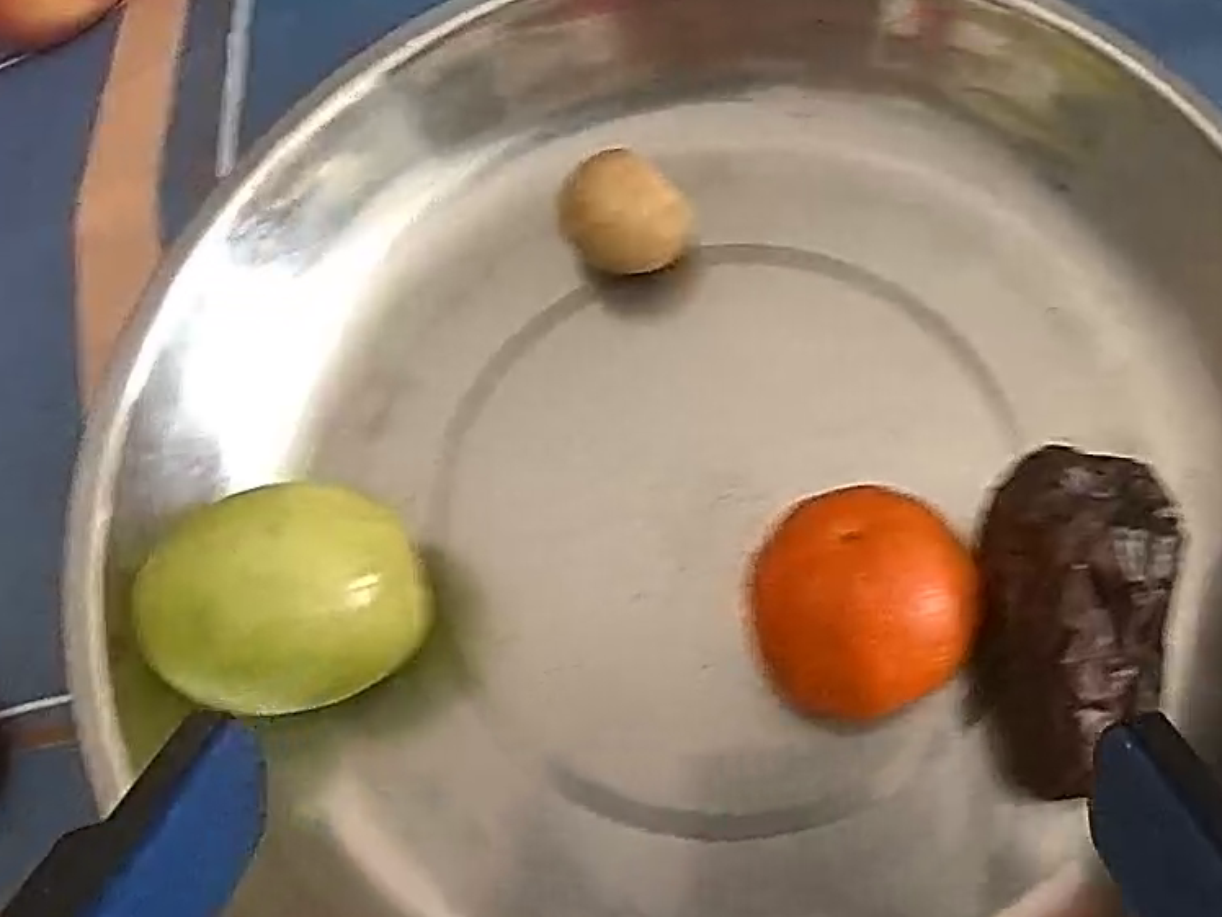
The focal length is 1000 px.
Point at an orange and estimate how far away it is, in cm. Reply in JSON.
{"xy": [865, 602], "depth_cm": 13.7}
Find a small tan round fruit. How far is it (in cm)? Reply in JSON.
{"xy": [623, 210], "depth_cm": 18.1}
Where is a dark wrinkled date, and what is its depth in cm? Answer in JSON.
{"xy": [1080, 615], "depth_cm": 13.2}
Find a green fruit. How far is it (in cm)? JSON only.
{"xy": [285, 599], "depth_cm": 14.4}
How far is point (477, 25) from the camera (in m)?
0.19
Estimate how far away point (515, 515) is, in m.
0.18
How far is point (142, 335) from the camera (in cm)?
17.1
